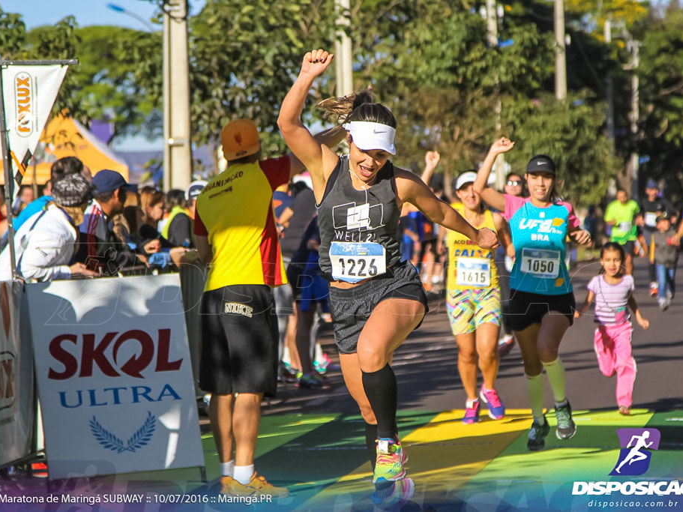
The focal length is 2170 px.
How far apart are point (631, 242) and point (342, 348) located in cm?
2624

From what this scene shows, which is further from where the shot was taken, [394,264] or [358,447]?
[358,447]

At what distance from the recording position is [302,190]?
2369cm

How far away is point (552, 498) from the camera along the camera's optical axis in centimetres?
1142

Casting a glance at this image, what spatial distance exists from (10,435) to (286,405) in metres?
7.01

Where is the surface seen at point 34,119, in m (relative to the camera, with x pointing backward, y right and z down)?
(-14.67, -2.08, -0.92)

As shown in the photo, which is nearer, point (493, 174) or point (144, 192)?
point (144, 192)

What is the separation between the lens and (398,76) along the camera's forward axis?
39473mm

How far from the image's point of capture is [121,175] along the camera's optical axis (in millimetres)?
15236

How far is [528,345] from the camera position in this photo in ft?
50.8

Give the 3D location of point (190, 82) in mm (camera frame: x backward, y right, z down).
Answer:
(-28180, -1955, -2257)

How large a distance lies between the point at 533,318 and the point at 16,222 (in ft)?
12.1

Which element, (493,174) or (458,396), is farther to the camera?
(493,174)

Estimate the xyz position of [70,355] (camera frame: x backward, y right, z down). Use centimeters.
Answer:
(-1271, -158, 58)

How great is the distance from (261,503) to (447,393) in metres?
8.80

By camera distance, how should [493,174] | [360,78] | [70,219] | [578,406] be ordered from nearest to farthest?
[70,219] → [578,406] → [360,78] → [493,174]

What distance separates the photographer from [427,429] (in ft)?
54.9

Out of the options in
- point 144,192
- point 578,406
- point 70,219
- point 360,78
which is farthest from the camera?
point 360,78

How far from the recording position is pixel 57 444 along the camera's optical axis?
41.3 feet

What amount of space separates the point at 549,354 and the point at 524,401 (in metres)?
4.20

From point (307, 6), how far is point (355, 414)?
12.3 metres

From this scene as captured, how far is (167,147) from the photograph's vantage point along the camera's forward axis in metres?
26.8

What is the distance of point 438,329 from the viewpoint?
32225 mm
